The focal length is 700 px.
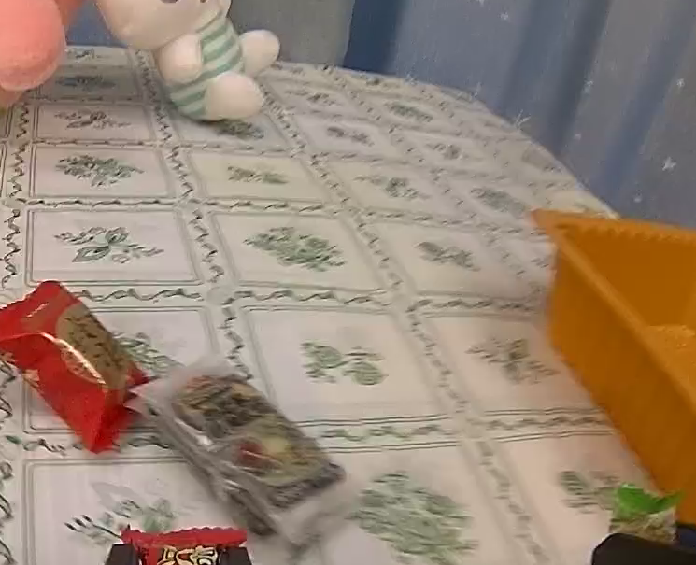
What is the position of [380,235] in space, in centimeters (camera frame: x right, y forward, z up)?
(2.0, 41.8, 2.8)

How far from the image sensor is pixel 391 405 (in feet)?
0.993

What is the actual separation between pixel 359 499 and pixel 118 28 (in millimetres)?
341

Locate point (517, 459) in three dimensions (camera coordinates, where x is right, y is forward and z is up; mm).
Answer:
(77, 298, -75)

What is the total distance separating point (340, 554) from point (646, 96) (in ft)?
2.670

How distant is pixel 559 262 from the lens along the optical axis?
1.174 feet

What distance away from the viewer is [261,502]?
216mm

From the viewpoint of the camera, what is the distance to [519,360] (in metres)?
0.361

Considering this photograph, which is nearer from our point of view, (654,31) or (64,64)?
(64,64)

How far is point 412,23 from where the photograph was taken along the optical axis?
0.784 metres

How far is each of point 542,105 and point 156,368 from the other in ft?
2.449

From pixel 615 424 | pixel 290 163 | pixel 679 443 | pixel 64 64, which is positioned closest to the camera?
pixel 679 443

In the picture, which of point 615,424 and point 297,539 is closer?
point 297,539

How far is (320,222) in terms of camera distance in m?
0.409

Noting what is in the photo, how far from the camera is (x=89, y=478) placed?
0.224 meters

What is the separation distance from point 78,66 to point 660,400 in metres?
0.513

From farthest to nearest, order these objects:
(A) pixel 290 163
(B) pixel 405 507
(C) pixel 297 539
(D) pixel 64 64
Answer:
(D) pixel 64 64 → (A) pixel 290 163 → (B) pixel 405 507 → (C) pixel 297 539

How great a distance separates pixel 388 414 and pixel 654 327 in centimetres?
24.6

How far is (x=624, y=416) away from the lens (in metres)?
0.331

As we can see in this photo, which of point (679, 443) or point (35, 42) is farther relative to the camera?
point (35, 42)

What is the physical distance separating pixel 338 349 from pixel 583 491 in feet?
0.430

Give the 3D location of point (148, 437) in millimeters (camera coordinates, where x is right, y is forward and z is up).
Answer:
(-73, 246, -57)

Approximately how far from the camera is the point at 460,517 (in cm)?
26.1
